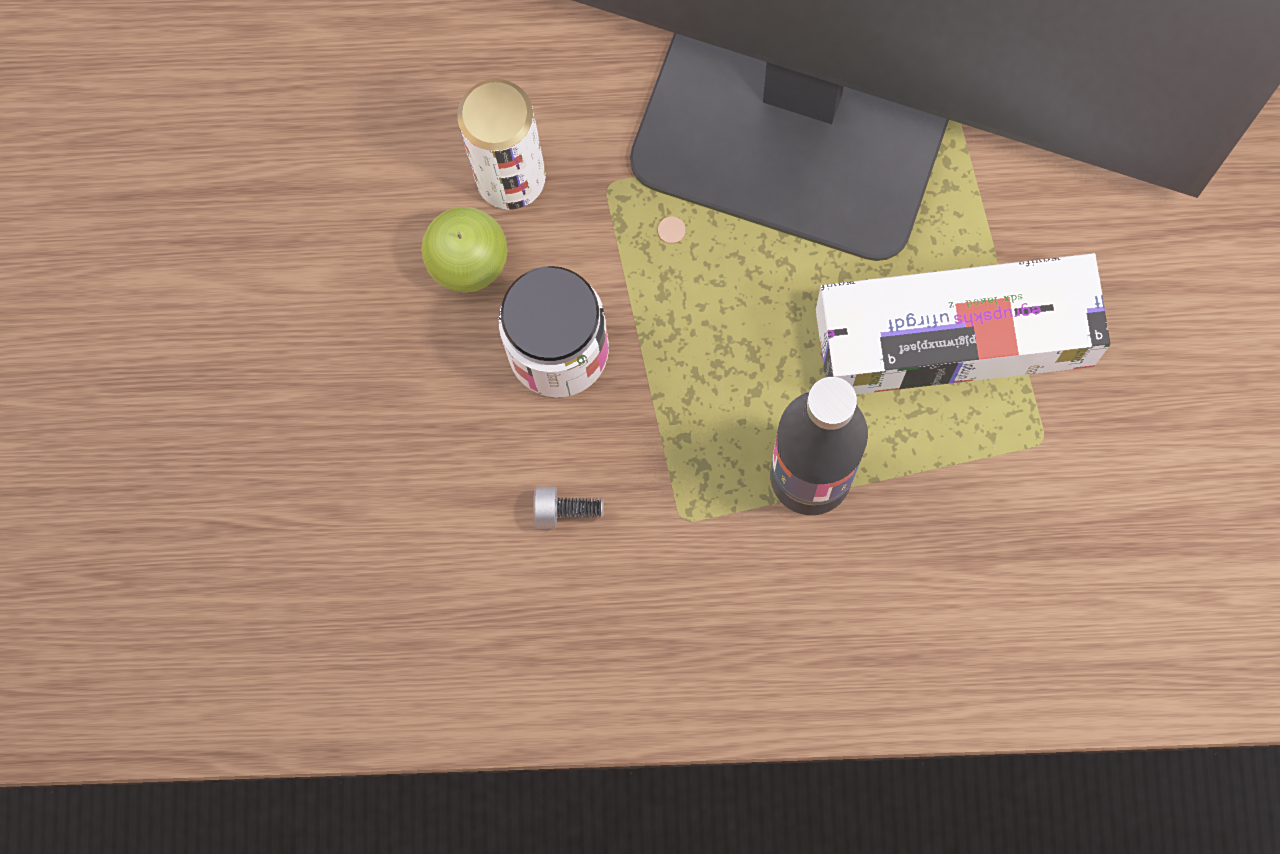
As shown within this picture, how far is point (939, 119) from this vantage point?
1549mm

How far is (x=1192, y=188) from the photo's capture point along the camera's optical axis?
1413mm

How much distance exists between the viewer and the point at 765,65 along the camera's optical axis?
1562 mm

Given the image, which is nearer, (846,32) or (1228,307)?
(846,32)

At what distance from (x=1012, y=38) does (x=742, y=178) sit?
30.4cm

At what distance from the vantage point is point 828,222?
1.533m

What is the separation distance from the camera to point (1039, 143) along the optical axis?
4.688 ft

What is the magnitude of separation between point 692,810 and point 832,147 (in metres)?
0.881

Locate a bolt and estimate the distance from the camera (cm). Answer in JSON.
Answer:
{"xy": [561, 507], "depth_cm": 147.9}

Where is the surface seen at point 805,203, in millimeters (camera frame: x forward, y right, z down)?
(1537, 124, -167)

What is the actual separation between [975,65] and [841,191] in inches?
8.45

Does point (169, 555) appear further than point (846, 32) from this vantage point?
Yes

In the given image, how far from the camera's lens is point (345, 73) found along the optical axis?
5.184 feet

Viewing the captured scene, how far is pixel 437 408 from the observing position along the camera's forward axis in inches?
59.78

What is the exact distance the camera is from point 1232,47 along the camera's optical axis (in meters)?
1.202

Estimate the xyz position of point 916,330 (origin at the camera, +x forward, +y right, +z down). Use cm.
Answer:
(145.6, 19.6, -6.9)

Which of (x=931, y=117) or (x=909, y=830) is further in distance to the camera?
(x=909, y=830)

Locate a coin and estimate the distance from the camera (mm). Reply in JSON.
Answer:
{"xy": [671, 229], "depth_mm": 1543}

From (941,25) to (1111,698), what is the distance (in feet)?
1.626
